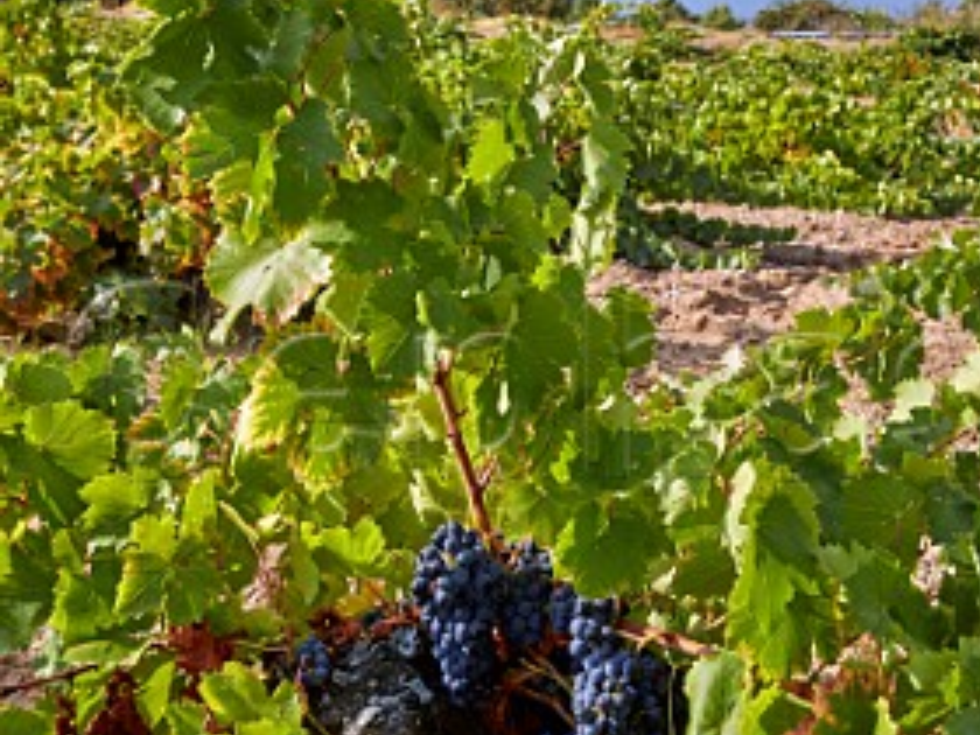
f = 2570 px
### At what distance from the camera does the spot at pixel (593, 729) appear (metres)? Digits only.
1.854

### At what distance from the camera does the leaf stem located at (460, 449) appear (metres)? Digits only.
2.004

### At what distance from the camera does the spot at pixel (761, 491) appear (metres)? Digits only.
1.661

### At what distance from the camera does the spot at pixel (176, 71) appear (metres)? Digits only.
1.813

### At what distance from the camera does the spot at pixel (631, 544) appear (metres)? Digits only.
1.788

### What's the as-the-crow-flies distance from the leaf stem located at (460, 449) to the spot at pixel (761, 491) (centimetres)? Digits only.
40.1

